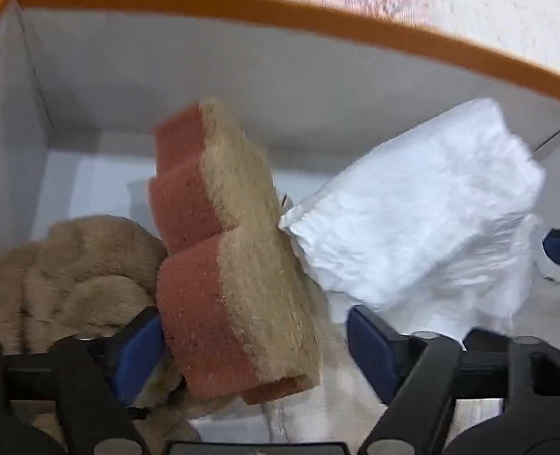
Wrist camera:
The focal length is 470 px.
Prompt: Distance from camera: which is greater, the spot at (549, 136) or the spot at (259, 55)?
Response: spot at (549, 136)

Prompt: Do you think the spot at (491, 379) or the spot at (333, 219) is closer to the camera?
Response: spot at (491, 379)

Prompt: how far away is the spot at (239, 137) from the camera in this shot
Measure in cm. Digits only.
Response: 19.4

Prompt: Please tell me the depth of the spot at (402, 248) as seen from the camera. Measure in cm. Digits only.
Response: 18.1

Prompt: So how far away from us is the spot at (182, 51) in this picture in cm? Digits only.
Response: 17.6

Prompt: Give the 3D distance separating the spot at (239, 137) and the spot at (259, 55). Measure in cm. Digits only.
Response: 3.6

